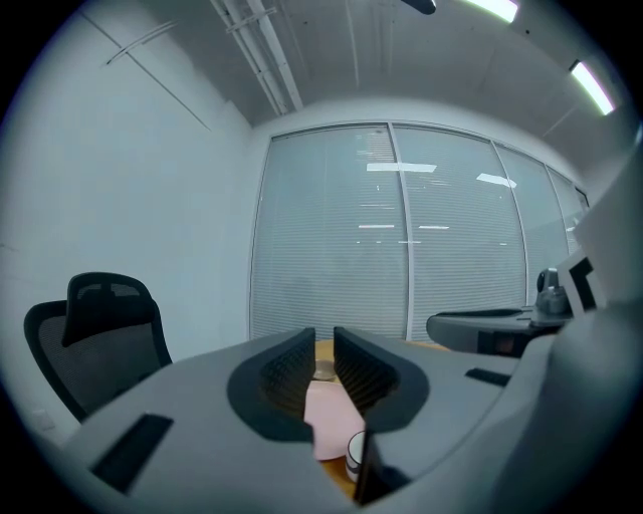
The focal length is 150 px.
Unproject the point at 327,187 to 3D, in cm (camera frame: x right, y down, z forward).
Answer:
(3.0, -47.7, 97.3)

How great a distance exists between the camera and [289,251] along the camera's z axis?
0.966 meters

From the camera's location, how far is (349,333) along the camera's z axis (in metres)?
0.096

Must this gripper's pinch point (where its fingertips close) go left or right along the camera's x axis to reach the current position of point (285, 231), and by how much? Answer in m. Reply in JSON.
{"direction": "left", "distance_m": 0.255}

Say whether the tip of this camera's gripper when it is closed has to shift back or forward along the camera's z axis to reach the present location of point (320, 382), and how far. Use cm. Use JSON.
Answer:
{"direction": "forward", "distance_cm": 23.4}

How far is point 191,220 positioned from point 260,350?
3.325 feet

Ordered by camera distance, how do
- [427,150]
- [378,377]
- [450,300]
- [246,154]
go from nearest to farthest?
[378,377], [450,300], [427,150], [246,154]

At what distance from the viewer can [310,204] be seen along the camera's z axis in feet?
3.216

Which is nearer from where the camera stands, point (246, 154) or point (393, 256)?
point (393, 256)

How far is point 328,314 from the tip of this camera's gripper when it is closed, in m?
0.802

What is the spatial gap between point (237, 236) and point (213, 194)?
341 millimetres

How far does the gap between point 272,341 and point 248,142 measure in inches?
67.21

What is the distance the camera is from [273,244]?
0.995 meters

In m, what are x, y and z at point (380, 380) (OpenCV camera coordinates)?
(0.029, 0.062, 0.060)

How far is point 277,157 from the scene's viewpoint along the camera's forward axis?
42.52 inches

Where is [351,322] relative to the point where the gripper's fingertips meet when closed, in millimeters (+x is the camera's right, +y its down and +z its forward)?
(157, 327, 715)

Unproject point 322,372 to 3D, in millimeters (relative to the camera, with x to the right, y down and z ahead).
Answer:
(-2, 371, 414)

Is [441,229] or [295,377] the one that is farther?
[441,229]

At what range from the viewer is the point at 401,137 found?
903 millimetres

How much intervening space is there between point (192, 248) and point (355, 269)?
0.972 metres

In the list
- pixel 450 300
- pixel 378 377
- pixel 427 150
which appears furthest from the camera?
pixel 427 150

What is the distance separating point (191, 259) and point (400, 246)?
1231mm

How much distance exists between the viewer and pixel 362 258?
870 millimetres

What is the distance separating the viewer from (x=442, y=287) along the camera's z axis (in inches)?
28.86

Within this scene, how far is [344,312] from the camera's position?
2.763 feet

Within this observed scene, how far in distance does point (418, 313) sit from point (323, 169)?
112.5cm

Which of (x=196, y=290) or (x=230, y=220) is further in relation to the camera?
(x=230, y=220)
